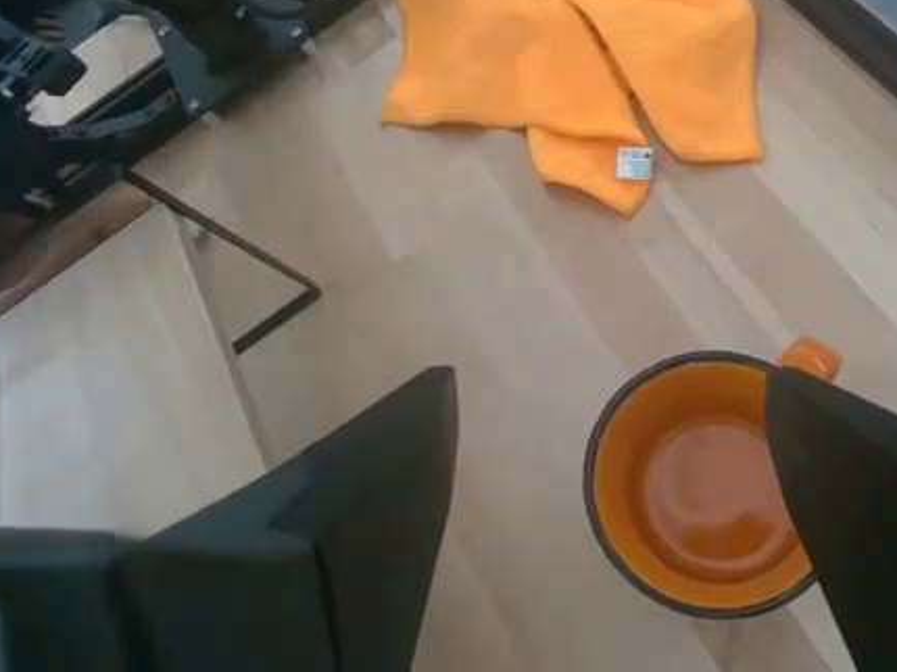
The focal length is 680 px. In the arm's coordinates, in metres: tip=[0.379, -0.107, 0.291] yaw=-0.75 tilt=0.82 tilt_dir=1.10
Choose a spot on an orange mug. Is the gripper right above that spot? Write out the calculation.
Orange mug: pixel (699, 489)
Spot straight below the gripper: (720, 541)
Error right in the picture ≈ -0.008 m
Error up in the picture ≈ 0.026 m
Picture right, in the arm's axes = (cos(yaw), sin(yaw)) = (cos(-0.75), sin(-0.75)) = (0.732, -0.682)
Picture up, in the arm's axes = (-sin(yaw), cos(yaw)) = (0.682, 0.732)
Move = error right × picture right + error up × picture up = -0.008 × (0.732, -0.682) + 0.026 × (0.682, 0.732) = (0.012, 0.024) m
New position = tip + move = (0.379, -0.107) + (0.012, 0.024) = (0.391, -0.083) m
Length of the move = √(0.012² + 0.024²) = 0.027 m
Lined up (within 0.02 m)? 0.027 ≥ 0.02, so no
